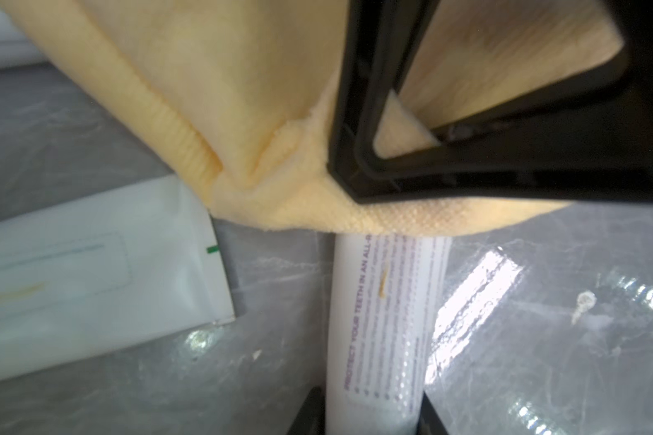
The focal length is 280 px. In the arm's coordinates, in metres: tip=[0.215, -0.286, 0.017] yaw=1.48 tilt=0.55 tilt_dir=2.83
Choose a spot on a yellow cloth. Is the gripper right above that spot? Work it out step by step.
Yellow cloth: pixel (215, 76)
Where the gripper would land: (368, 401)
Gap right in the image ≈ -0.045 m
Gap up in the image ≈ 0.093 m
Image right, in the arm's axes = (cos(yaw), sin(yaw)) = (cos(1.48), sin(1.48)) = (0.091, 0.996)
Image up, in the arm's axes = (-sin(yaw), cos(yaw)) = (-0.996, 0.091)
Move = gap right × image right + gap up × image up = -0.045 × (0.091, 0.996) + 0.093 × (-0.996, 0.091) = (-0.097, -0.036) m
Target = tip + move = (0.215, -0.286) + (-0.097, -0.036) = (0.118, -0.322) m
Length of the move = √((-0.097)² + (-0.036)²) = 0.103 m
Lined up (within 0.02 m)? 0.103 ≥ 0.02, so no
